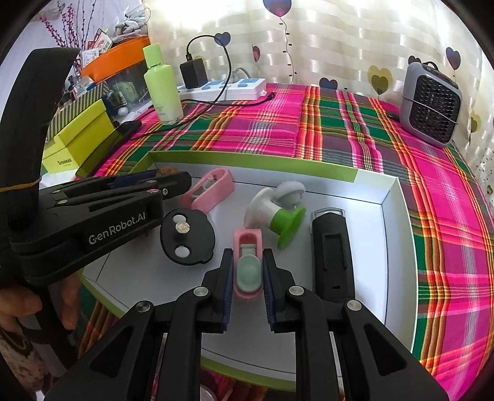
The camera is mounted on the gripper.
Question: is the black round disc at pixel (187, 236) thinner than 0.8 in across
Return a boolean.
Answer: false

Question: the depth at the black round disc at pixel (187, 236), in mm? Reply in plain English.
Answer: The range from the camera to the black round disc at pixel (187, 236) is 129 mm.

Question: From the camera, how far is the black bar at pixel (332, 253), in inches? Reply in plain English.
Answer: The black bar at pixel (332, 253) lies at roughly 4.1 in from the camera.

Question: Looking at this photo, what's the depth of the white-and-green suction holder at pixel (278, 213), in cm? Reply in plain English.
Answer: The distance between the lens and the white-and-green suction holder at pixel (278, 213) is 12.1 cm.

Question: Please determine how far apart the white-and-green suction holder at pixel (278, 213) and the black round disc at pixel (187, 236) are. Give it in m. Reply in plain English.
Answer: The vector from the white-and-green suction holder at pixel (278, 213) to the black round disc at pixel (187, 236) has a length of 0.065 m.

